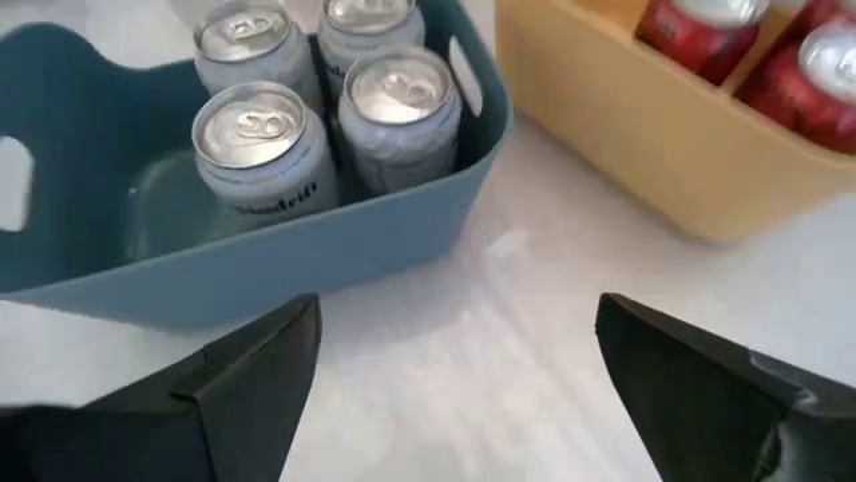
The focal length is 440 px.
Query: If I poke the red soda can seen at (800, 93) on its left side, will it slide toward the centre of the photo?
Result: No
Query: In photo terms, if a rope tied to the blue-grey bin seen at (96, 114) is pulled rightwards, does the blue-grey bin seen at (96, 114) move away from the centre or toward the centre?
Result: Toward the centre
